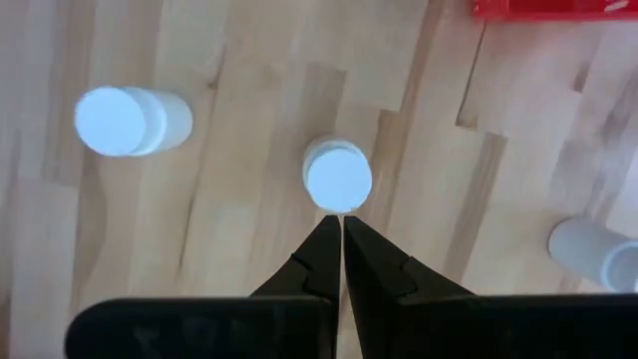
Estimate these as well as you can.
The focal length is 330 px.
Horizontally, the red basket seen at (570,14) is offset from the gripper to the right.
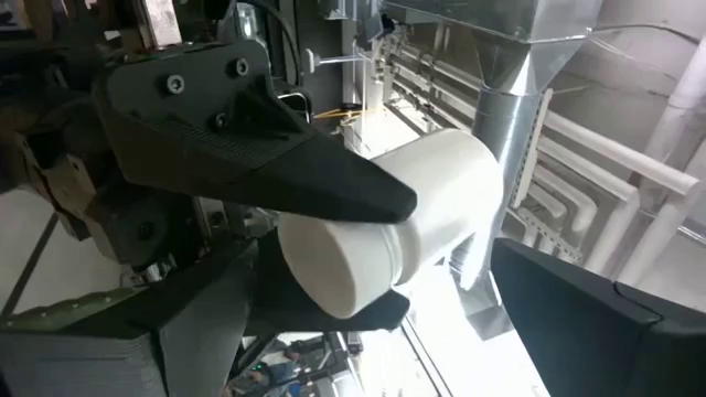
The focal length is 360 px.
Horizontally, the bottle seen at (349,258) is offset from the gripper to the left.
